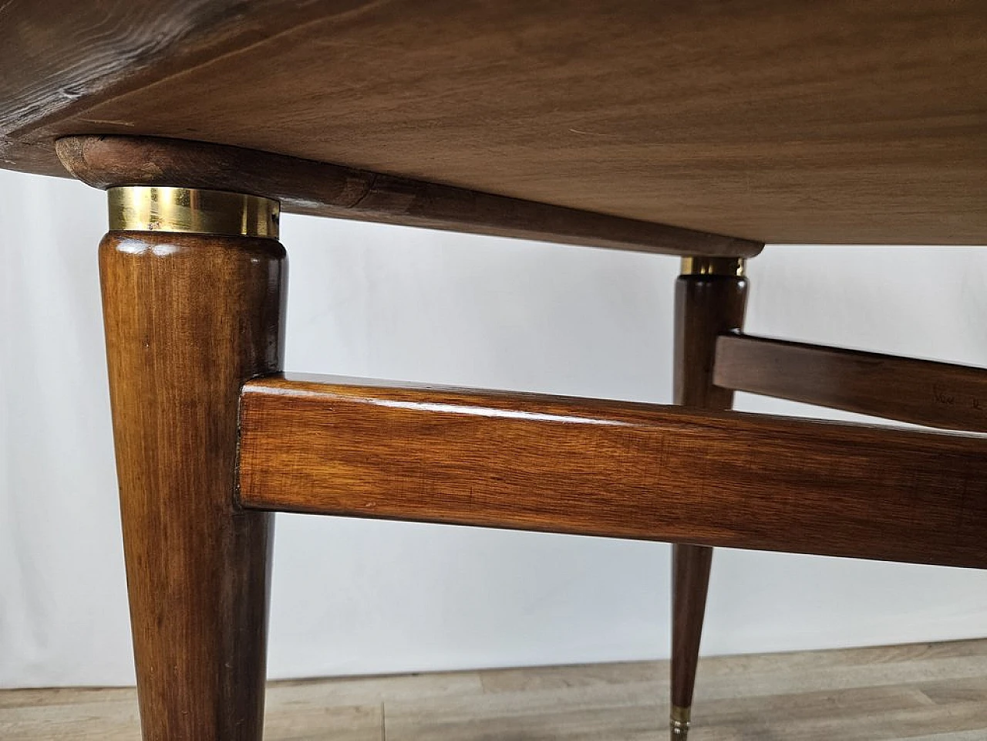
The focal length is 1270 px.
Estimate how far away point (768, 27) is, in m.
0.39
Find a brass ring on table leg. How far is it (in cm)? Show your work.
Location: (191, 211)
Edge pixels: (109, 204), (278, 218)
Size in the image = √((278 - 109)² + (218 - 204)²) = 170 px
Real size ≈ 6.9 cm
Distance from the camera = focal length × real size / size in the image = 1270 × 6.9 / 170 = 51.5 cm
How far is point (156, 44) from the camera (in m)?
0.42
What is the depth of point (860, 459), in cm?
51.2
